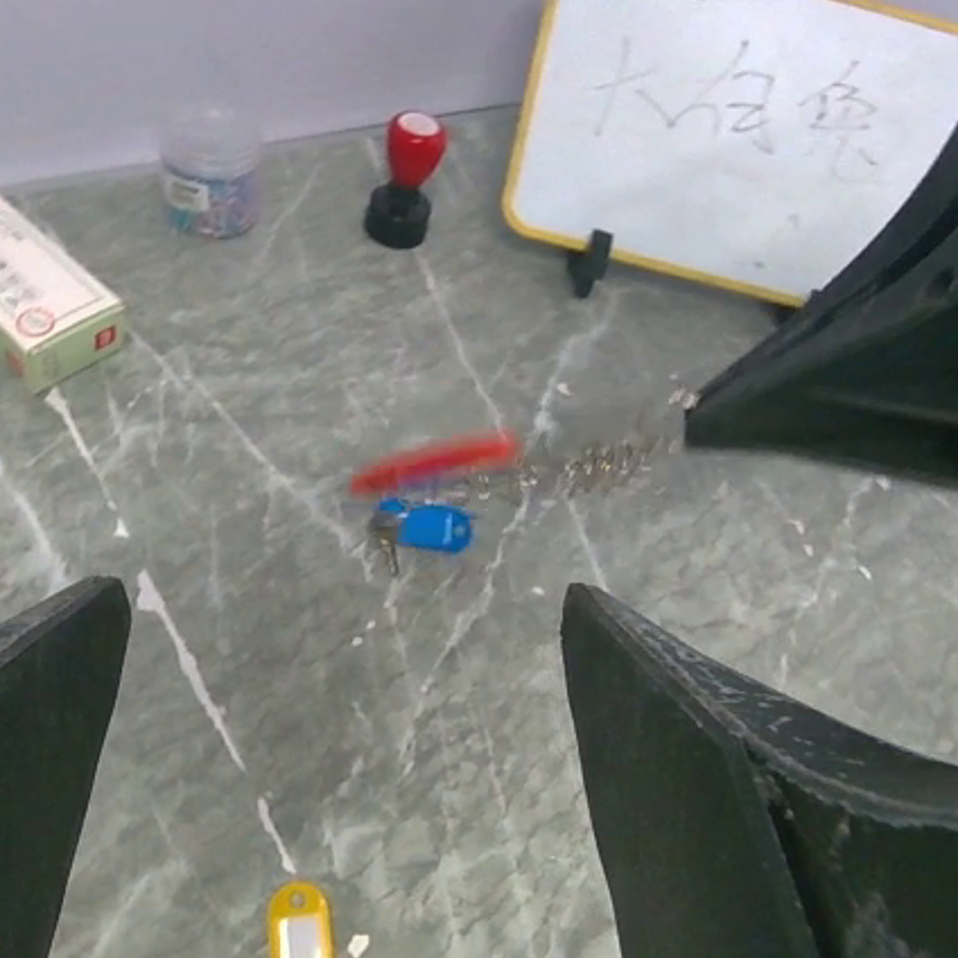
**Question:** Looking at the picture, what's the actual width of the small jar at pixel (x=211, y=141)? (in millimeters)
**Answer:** Around 54 mm.

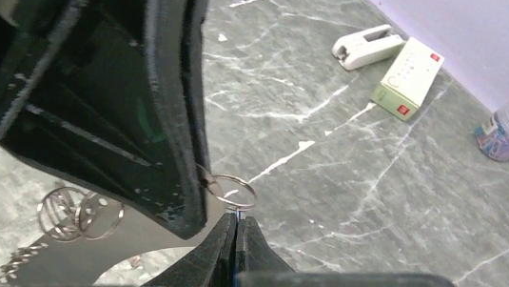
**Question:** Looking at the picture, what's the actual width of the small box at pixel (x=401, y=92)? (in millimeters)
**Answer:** Around 55 mm.

